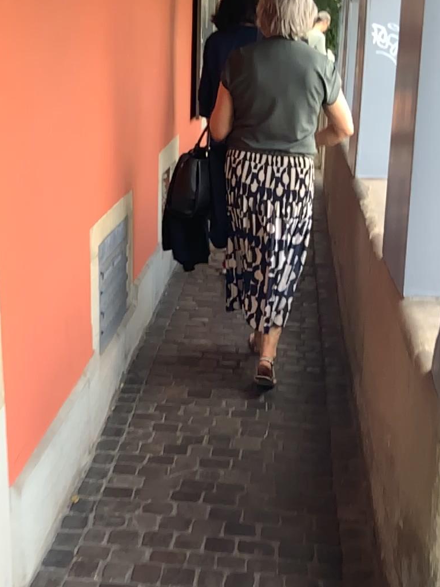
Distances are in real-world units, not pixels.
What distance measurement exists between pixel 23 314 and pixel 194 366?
1.75 meters

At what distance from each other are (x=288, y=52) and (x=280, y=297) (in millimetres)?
979

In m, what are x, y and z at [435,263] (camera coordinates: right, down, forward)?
(0.61, -0.09, 2.65)

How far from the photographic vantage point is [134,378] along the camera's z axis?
3881 millimetres

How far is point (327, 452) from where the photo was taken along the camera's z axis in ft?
10.9

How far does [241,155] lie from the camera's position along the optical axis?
3.80 meters

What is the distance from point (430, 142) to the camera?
2.54 meters

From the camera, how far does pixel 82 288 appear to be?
310 cm

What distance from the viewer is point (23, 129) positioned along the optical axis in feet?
7.44

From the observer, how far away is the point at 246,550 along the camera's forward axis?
2.67 m

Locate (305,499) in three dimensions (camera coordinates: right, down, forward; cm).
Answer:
(28, 67, 299)

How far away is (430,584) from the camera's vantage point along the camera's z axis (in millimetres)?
1923

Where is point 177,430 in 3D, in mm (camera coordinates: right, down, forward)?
(-160, 515, 3424)

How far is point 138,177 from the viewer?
14.8 feet
